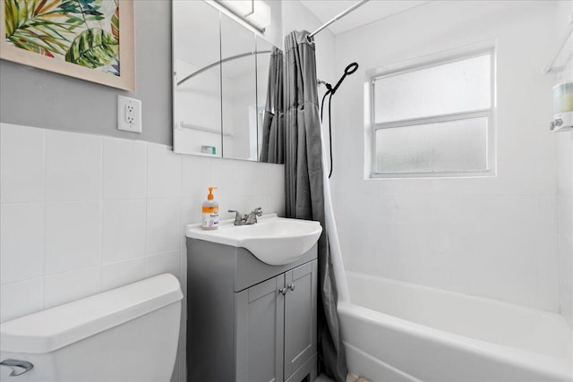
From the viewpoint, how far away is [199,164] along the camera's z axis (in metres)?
1.28

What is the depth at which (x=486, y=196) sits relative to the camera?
176cm

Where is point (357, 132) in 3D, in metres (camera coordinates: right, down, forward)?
(0.62, -0.50, 2.29)

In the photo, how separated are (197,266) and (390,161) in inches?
70.8

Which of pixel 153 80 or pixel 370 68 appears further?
pixel 370 68

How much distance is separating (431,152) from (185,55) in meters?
1.86

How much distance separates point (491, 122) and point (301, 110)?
1361 mm

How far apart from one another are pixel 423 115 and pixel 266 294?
187cm

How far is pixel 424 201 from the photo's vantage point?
78.0 inches

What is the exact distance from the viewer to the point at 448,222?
6.20 ft

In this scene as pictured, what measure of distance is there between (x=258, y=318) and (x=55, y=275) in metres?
0.73

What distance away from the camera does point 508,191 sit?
169 cm

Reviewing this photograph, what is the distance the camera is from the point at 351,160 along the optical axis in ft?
7.62

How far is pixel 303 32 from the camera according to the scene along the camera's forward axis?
166 centimetres

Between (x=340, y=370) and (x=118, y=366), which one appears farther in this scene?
(x=340, y=370)

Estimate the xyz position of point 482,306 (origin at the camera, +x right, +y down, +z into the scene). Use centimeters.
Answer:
(127, 75, 172)

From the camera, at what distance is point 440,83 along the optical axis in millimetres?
2061

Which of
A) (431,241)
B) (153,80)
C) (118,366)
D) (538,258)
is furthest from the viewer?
(431,241)

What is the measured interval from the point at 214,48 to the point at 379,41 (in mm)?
1466

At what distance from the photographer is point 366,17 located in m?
2.14

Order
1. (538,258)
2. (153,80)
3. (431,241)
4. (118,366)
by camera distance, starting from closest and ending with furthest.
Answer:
(118,366) < (153,80) < (538,258) < (431,241)

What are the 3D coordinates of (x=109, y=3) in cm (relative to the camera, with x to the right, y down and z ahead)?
(-66, -70, 98)

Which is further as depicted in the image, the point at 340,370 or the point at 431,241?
the point at 431,241
